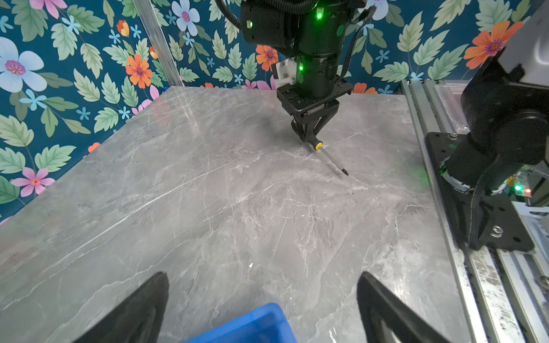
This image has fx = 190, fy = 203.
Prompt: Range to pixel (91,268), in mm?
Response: about 279 millimetres

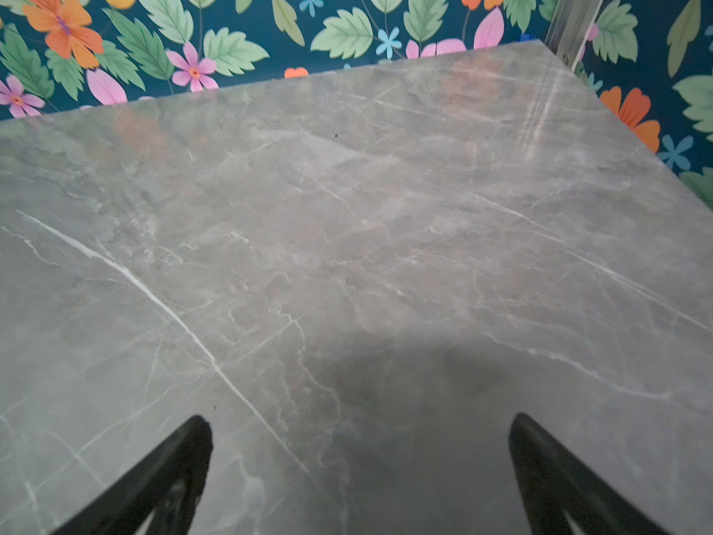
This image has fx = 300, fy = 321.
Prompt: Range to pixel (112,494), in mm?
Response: about 62 millimetres

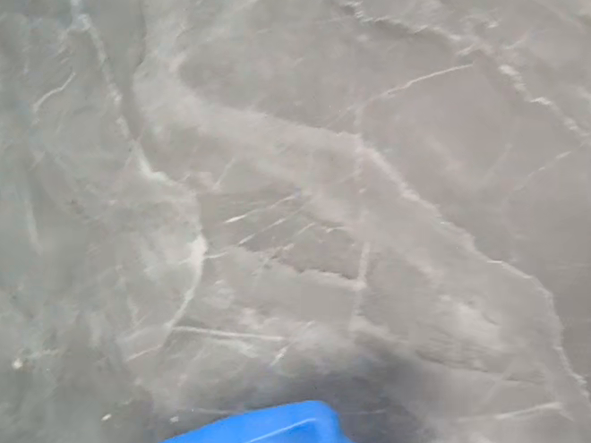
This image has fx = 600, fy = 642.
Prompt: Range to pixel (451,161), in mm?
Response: about 323 millimetres

